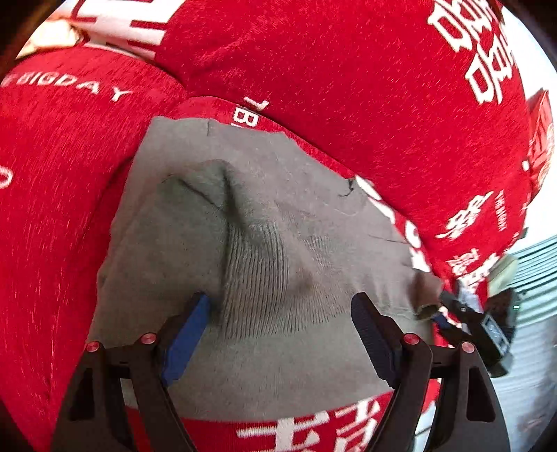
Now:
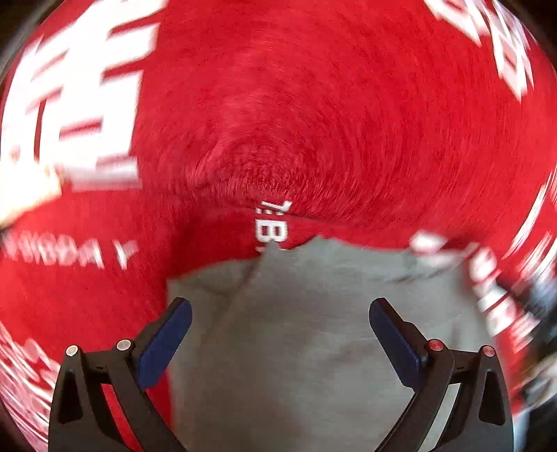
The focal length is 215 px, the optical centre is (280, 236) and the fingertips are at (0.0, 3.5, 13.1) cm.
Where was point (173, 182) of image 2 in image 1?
[180, 62]
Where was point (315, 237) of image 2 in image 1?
[279, 134]
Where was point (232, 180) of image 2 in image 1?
[232, 70]
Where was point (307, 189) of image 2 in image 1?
[287, 94]
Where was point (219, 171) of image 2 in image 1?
[228, 59]
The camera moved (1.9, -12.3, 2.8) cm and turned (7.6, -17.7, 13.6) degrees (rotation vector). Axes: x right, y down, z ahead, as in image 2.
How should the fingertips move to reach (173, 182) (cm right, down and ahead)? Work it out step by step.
Match in image 1: (180, 62)
Lens distortion: too large to triangulate
Estimated depth ≈ 18.9 cm
Right of the camera ≈ -10.5 cm
Down from the camera ≈ -5.3 cm
Offset = (right, down, depth) - fingertips = (-10.5, -5.3, 18.9) - (0.0, 3.5, 13.1) = (-10.5, -8.8, 5.8) cm
If I closed now, would that point be between the fingertips? no
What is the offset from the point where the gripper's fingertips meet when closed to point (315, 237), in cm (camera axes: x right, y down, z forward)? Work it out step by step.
Match in image 1: (279, 134)
Lens distortion: too large to triangulate
Estimated depth ≈ 22.3 cm
Right of the camera = (x - centre x) × depth / focal length = (315 - 280) × 22.3 / 215 = 3.6 cm
Down from the camera = (y - centre y) × depth / focal length = (237 - 236) × 22.3 / 215 = 0.1 cm
Offset = (right, down, depth) - fingertips = (3.6, 0.1, 22.3) - (0.0, 3.5, 13.1) = (3.6, -3.4, 9.2) cm
If I closed now, would that point be between the fingertips? no
